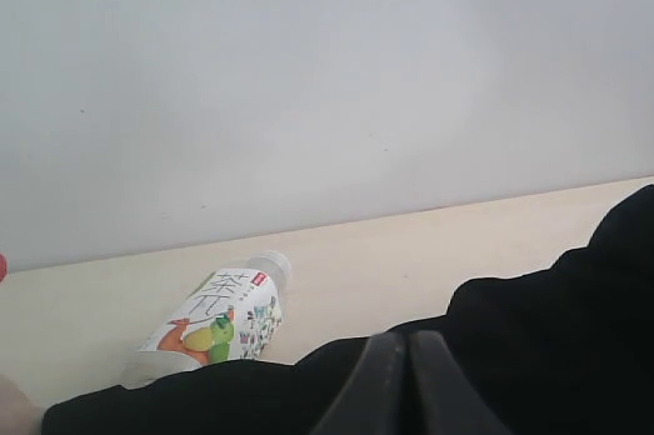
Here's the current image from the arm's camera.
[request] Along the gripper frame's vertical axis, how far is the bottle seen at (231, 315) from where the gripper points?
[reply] 0.153 m down
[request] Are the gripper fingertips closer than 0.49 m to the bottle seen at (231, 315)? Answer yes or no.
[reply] yes
